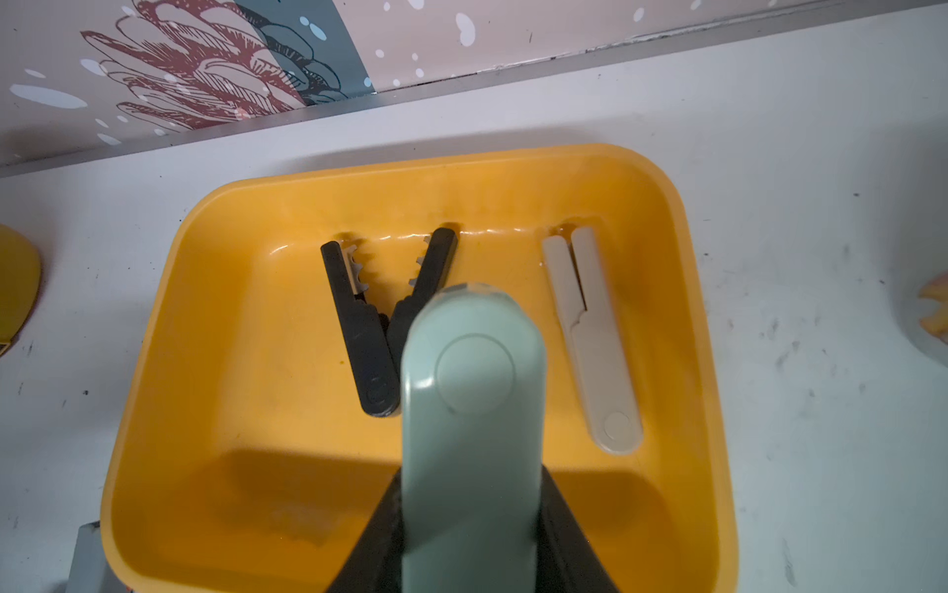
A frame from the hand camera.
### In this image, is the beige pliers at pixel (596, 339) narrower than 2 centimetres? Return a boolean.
False

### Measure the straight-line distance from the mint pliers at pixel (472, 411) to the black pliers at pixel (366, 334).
18.9 centimetres.

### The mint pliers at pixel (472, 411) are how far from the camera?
7.2 centimetres.

